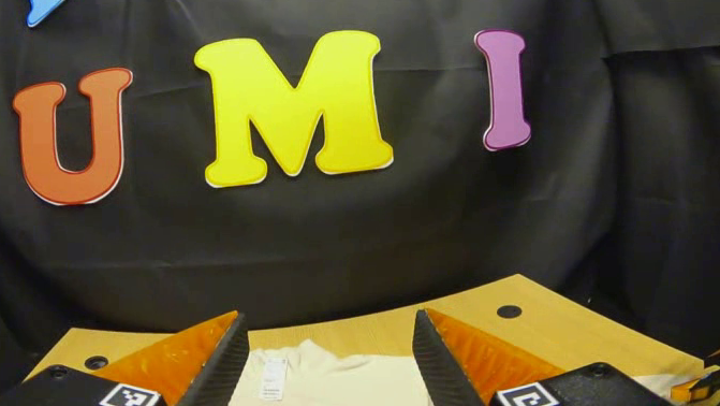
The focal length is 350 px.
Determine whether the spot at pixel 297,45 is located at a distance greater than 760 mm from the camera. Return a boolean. False
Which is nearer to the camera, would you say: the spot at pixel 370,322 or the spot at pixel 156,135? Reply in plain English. The spot at pixel 370,322 and the spot at pixel 156,135 differ in depth, and the closer of them is the spot at pixel 156,135.
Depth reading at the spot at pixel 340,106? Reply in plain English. The z-distance from the camera to the spot at pixel 340,106 is 585 mm.
